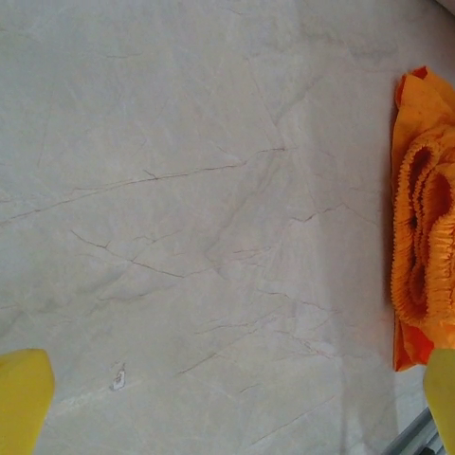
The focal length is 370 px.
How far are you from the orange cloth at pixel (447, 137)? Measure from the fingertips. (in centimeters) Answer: 34 cm
